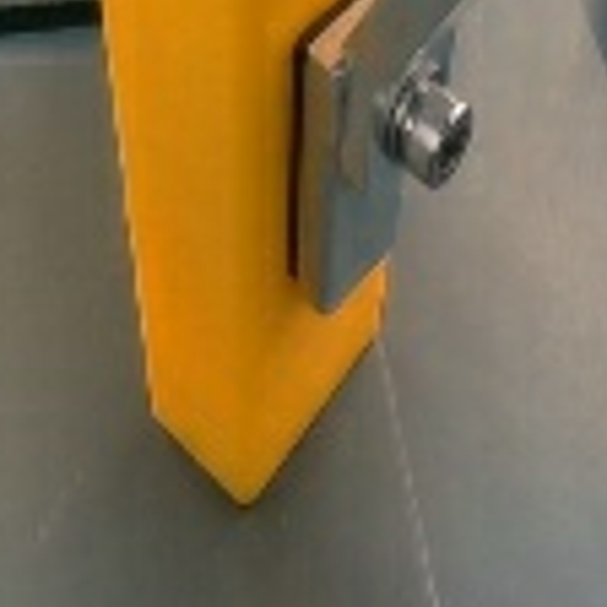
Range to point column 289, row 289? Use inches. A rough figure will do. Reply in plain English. 6 inches from the camera.
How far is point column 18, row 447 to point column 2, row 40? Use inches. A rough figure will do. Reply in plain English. 4 inches or so.
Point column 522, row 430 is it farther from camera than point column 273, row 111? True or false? True.
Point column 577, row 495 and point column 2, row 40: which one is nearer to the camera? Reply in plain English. It's point column 577, row 495.
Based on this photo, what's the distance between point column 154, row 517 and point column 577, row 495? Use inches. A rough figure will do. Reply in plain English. Around 3 inches, point to point.
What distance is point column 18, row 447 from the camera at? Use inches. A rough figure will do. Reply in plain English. Looks like 7 inches.
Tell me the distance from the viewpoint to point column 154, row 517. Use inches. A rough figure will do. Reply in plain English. Approximately 7 inches.
